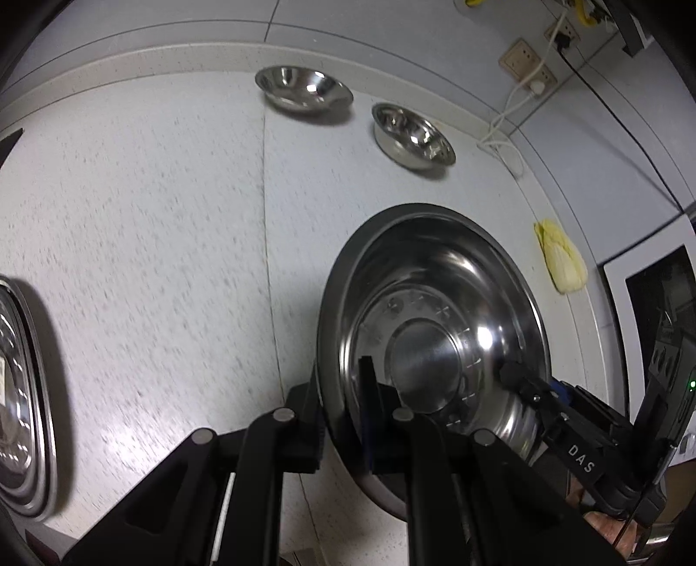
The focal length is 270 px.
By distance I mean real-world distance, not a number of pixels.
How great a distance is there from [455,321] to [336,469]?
0.134m

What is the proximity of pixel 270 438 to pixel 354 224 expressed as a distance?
20.8cm

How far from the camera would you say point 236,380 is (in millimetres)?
161

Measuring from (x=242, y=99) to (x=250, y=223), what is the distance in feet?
0.672

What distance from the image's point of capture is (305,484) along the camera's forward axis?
0.489 feet

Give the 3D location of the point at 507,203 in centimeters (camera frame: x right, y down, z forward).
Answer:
(30.3, -16.6, 40.9)

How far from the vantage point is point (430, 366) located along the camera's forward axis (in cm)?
16.3

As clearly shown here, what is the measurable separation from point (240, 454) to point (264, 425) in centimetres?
1.4

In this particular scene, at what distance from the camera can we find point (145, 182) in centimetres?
18.0

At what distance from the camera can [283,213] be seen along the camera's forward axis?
21.9 centimetres

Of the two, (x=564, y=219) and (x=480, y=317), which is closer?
(x=480, y=317)

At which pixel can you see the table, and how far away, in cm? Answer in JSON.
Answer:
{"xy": [152, 217], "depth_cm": 17.4}

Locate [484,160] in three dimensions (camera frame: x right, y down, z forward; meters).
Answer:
(0.286, -0.269, 0.443)

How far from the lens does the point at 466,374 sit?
0.551ft

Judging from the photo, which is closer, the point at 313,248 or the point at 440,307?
the point at 440,307

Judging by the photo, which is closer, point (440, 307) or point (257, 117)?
point (440, 307)

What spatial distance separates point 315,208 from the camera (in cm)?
23.3

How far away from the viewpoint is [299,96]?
28.1 centimetres
